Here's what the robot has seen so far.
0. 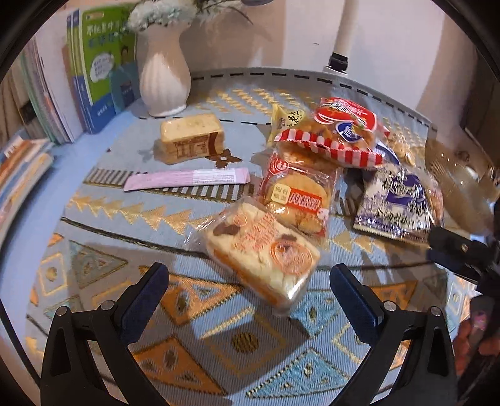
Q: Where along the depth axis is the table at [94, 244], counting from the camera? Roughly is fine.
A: 0.14 meters
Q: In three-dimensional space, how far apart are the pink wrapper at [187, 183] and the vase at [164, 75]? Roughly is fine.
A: 0.20 meters
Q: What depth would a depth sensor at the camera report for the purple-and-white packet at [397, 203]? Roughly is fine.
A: 0.16 meters
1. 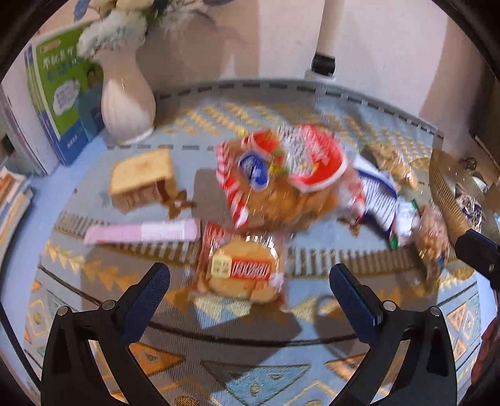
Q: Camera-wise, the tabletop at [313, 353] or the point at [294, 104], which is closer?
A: the tabletop at [313, 353]
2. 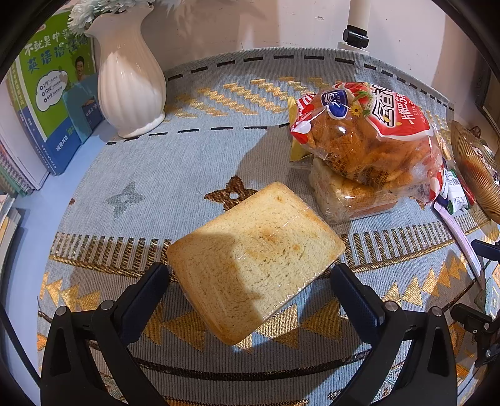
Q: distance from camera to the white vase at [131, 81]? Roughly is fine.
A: 0.15 meters
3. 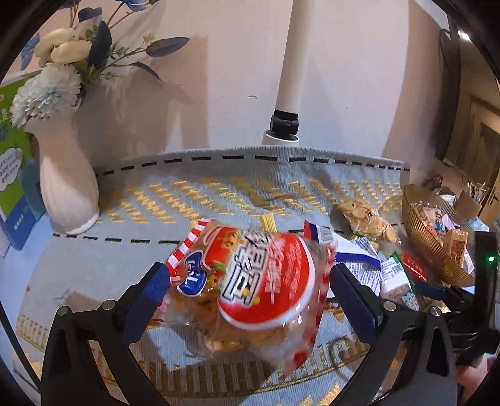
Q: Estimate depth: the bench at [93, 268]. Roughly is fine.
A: 0.16 meters
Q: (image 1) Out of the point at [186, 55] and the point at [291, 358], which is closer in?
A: the point at [291, 358]
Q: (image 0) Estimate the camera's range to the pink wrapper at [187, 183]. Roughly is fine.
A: 0.19 meters
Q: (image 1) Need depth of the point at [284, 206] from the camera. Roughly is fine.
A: 0.13 meters
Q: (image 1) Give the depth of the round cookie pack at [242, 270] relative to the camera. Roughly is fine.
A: 0.13 meters
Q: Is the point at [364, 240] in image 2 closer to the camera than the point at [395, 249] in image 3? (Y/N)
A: Y
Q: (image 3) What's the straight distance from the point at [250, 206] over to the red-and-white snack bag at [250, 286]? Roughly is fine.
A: 0.17 meters
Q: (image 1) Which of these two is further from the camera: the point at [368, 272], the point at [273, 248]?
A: the point at [368, 272]
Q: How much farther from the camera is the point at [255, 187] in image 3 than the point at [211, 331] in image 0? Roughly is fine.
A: 0.13 meters
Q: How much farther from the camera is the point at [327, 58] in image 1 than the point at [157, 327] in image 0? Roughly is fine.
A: 0.07 meters
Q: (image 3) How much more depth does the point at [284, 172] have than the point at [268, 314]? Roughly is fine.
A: 0.14 meters
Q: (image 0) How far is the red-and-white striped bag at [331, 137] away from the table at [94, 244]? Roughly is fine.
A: 0.25 meters
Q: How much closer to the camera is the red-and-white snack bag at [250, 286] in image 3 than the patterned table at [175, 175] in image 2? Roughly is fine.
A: 0.07 meters
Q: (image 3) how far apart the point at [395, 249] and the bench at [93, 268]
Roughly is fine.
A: 0.44 meters
